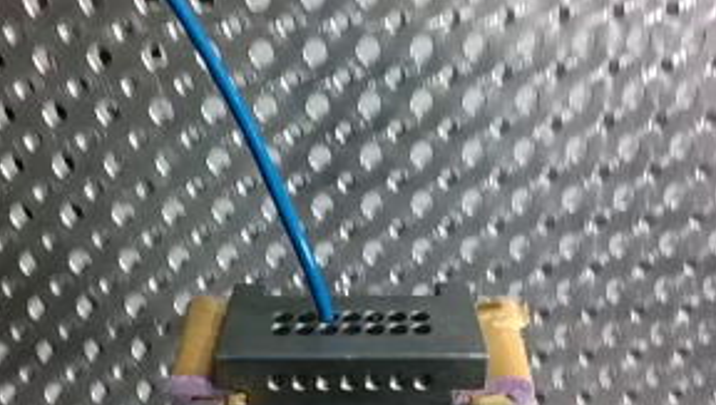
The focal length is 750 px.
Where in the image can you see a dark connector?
(349, 366)

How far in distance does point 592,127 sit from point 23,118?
21.8cm

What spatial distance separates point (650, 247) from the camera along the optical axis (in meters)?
0.307

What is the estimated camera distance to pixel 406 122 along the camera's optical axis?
0.289 metres

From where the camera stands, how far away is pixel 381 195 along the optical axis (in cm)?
29.8

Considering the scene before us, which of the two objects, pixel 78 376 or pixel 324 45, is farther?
pixel 78 376

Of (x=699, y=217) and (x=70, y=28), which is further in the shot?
(x=699, y=217)

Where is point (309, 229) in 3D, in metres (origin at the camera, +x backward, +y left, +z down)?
(-0.302, 0.020, 0.011)

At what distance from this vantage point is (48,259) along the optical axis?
30.3 centimetres

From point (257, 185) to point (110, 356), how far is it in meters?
0.101

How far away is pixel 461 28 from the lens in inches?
10.98

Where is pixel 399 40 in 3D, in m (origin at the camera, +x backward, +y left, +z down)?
(-0.280, -0.015, -0.060)

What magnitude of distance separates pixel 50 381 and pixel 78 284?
0.159ft

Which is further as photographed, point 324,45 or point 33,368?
point 33,368

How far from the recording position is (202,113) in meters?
0.286

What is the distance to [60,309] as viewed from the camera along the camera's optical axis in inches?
12.21

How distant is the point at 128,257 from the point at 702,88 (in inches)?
9.23

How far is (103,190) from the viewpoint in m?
0.296
